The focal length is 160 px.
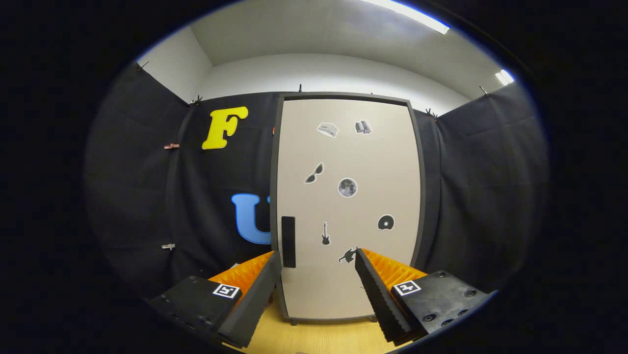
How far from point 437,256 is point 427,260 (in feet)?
0.326

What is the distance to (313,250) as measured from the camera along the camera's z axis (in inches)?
13.72

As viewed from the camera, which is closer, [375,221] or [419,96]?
[375,221]

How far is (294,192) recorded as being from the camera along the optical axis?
364mm

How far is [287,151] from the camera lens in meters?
0.376

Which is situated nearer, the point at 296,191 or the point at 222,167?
the point at 296,191

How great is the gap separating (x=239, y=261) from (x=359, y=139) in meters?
0.896

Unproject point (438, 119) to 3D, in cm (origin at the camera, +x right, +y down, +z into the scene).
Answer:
(99.2, -60.2, 93.6)

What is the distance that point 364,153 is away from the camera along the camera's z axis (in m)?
0.361

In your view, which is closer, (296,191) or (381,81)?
(296,191)

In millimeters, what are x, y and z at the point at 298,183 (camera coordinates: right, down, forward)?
(-45, -1, 366)

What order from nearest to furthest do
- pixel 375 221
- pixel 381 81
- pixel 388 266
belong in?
pixel 388 266, pixel 375 221, pixel 381 81

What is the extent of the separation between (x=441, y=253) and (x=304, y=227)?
1111 mm

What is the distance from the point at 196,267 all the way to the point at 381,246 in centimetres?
104.0

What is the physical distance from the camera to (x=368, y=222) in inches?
13.58

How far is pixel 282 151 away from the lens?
37.7cm

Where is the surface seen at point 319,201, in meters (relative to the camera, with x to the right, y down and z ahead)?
(0.003, 0.047, 0.358)

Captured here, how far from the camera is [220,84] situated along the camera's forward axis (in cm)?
91.5

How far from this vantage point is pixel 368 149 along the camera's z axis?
362 millimetres

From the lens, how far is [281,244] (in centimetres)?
35.6

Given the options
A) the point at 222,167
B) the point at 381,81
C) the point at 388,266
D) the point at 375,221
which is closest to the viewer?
the point at 388,266

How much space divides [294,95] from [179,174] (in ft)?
2.860

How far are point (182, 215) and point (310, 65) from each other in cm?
153.3
